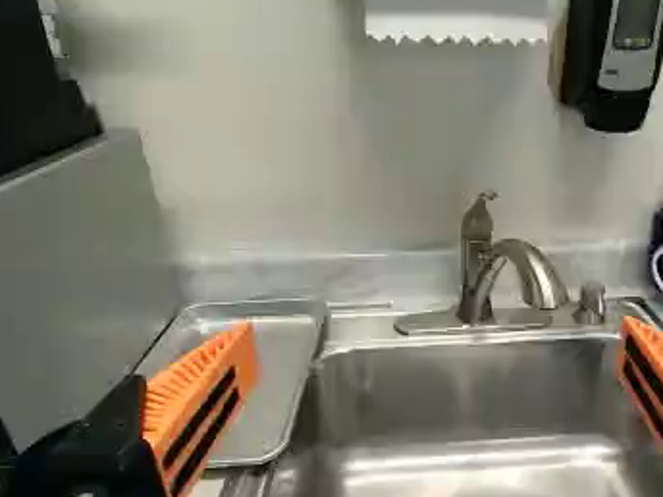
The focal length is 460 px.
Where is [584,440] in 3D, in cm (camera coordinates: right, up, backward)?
(41.0, -31.8, -69.5)

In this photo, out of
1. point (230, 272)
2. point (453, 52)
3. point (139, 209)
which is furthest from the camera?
point (230, 272)

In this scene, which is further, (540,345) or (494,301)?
(494,301)

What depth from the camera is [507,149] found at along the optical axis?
2.319 ft

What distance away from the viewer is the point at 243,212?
81.7 centimetres

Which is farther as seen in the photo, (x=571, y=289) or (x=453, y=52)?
(x=571, y=289)

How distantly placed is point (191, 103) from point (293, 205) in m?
0.214

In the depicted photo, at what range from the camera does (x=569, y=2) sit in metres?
0.593

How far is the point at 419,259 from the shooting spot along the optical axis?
2.592 feet

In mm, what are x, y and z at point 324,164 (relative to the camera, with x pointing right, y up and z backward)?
(-9, 135, -761)

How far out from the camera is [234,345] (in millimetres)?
177

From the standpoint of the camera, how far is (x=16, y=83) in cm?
53.6

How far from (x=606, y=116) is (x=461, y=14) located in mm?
277

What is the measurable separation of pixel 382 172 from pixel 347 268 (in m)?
0.178

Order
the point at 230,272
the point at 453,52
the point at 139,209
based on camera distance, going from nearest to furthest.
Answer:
the point at 453,52 < the point at 139,209 < the point at 230,272

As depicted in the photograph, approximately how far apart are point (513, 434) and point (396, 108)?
56.2cm

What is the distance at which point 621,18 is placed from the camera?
51.7 centimetres

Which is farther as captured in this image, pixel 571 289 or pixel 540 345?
pixel 571 289

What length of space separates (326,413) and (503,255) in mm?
360

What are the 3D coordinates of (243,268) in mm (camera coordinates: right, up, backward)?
(-142, -34, -834)

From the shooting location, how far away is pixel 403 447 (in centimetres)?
75.2

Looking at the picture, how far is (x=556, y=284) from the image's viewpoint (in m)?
0.477

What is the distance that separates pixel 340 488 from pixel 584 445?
1.294 feet
